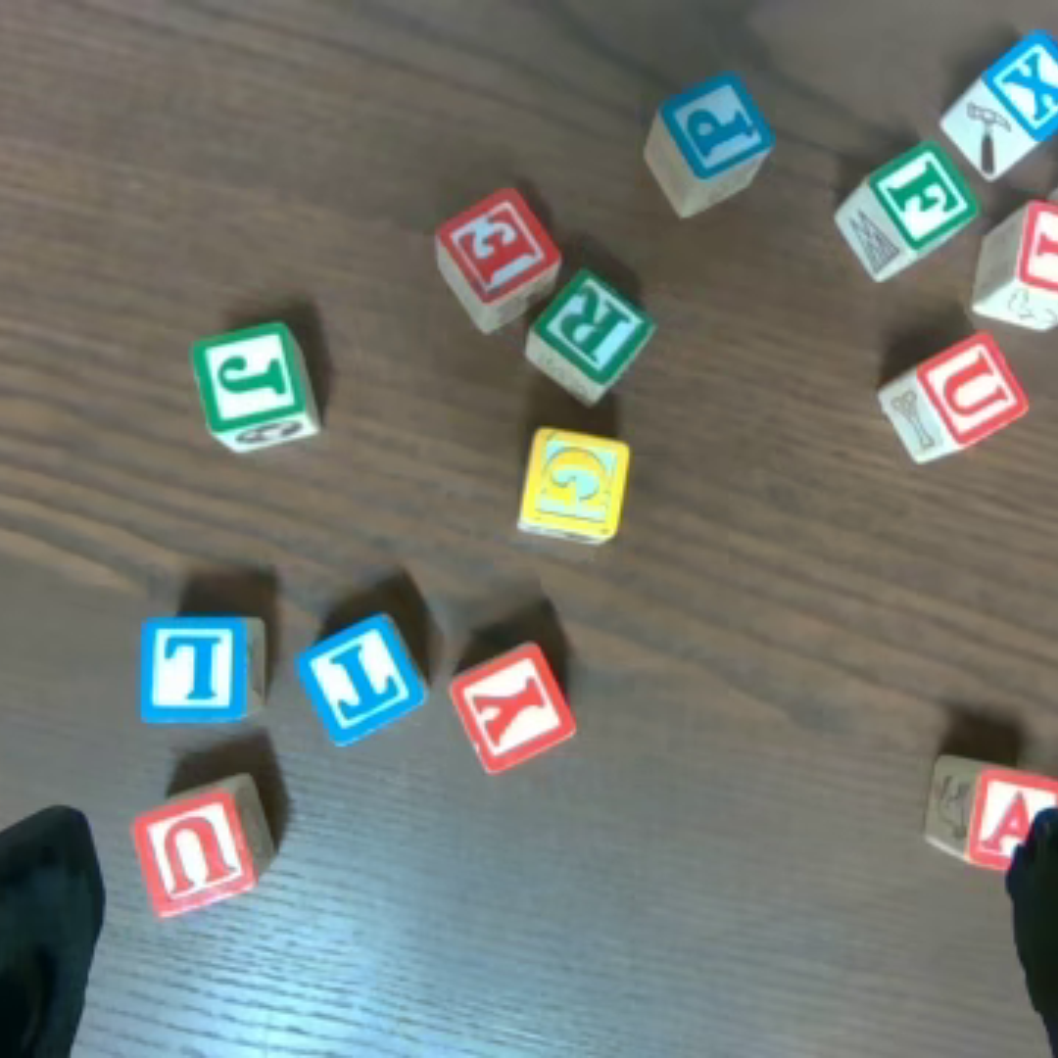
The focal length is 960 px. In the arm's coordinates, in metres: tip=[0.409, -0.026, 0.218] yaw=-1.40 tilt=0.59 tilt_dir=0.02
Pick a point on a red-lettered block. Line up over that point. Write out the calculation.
Red-lettered block: at (512, 703)
Where the gripper would land: (478, 721)
Error right in the picture ≈ 0.010 m
Error up in the picture ≈ 0.005 m
Picture right, in the arm's axes = (cos(yaw), sin(yaw)) = (cos(-1.40), sin(-1.40)) = (0.170, -0.985)
Picture up, in the arm's axes = (-sin(yaw), cos(yaw)) = (0.985, 0.170)
Move = error right × picture right + error up × picture up = 0.010 × (0.170, -0.985) + 0.005 × (0.985, 0.170) = (0.007, -0.009) m
New position = tip + move = (0.409, -0.026) + (0.007, -0.009) = (0.416, -0.035) m
Length of the move = √(0.007² + (-0.009)²) = 0.011 m
Lined up before moving (within 0.02 m)? 0.011 < 0.02, so yes
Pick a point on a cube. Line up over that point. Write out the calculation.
Cube: at (909, 207)
Where the gripper would land: (478, 721)
Error right in the picture ≈ 0.136 m
Error up in the picture ≈ 0.167 m
Picture right, in the arm's axes = (cos(yaw), sin(yaw)) = (cos(-1.40), sin(-1.40)) = (0.170, -0.985)
Picture up, in the arm's axes = (-sin(yaw), cos(yaw)) = (0.985, 0.170)
Move = error right × picture right + error up × picture up = 0.136 × (0.170, -0.985) + 0.167 × (0.985, 0.170) = (0.188, -0.106) m
New position = tip + move = (0.409, -0.026) + (0.188, -0.106) = (0.597, -0.132) m
Length of the move = √(0.188² + (-0.106)²) = 0.216 m
Lined up before moving (within 0.02 m)? 0.216 ≥ 0.02, so no
